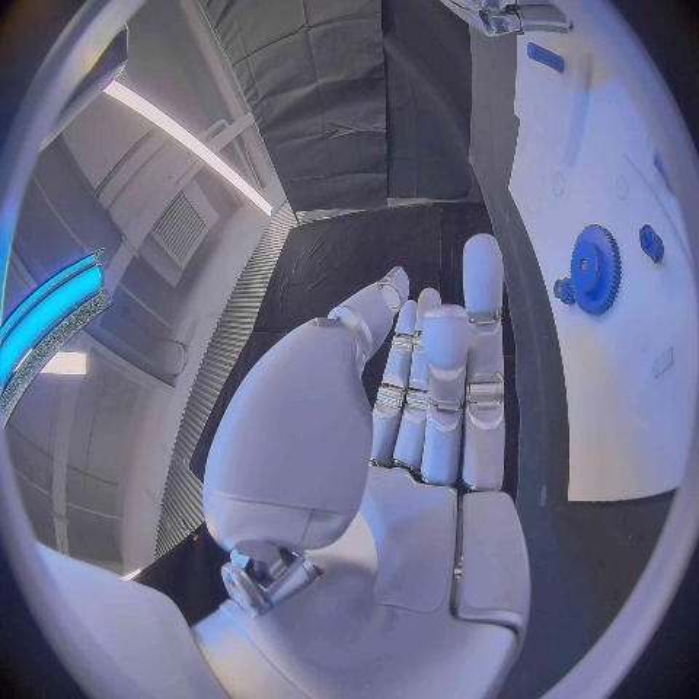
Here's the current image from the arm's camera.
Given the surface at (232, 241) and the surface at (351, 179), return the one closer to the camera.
the surface at (351, 179)
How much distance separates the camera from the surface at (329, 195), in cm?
around 116.5 cm
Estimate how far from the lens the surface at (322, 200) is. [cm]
around 119.6 cm
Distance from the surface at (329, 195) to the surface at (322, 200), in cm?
around 6.1 cm
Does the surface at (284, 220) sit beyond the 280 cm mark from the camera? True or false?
false
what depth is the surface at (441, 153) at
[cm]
around 83.9 cm
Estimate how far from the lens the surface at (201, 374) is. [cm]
around 130.0 cm
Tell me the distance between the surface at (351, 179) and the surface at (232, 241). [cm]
around 144.4 cm
